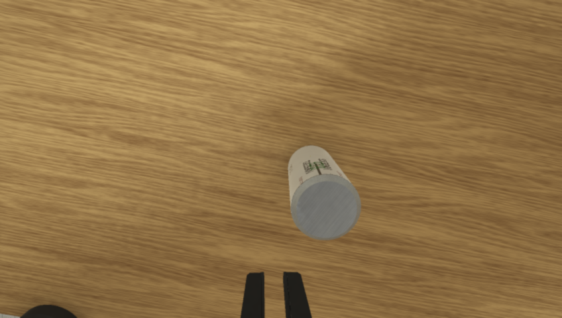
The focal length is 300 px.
Q: Now find how far the can at (321, 195) is from the spot at (498, 258). Use centimeters. A rough figure will do. Write numbers in words.
A: Thirty-one centimetres.
Q: Now find how far the spot at (256, 22) is from the spot at (545, 147). Use centimeters. A rough figure will do. Write numbers in words.
A: Thirty-six centimetres.
Q: Now find how far the spot at (449, 237) is from the spot at (224, 50). Use centimeters. A rough figure will do. Write numbers in words.
A: Thirty-five centimetres.
Q: Now find how far the spot at (20, 152) is from the spot at (403, 139). Use centimeters. A rough figure will do. Write numbers in words.
A: Forty-five centimetres.
Q: Determine whether the can at (321, 195) or the spot at (20, 152) is closer to the camera.
A: The can at (321, 195).
